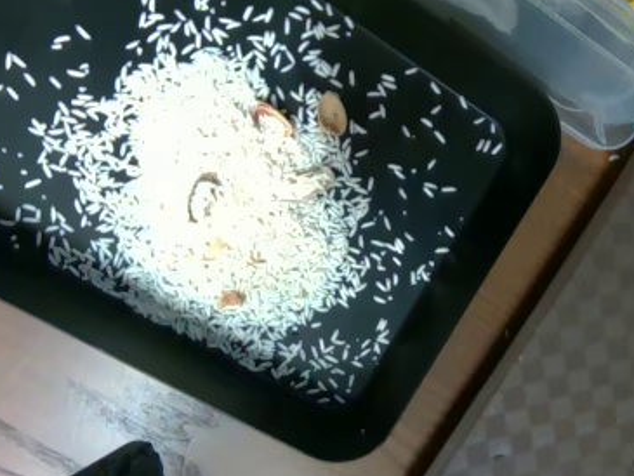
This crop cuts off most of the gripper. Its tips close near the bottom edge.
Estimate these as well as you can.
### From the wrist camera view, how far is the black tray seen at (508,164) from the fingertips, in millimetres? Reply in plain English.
Right now, the black tray seen at (508,164) is 210 mm from the gripper tips.

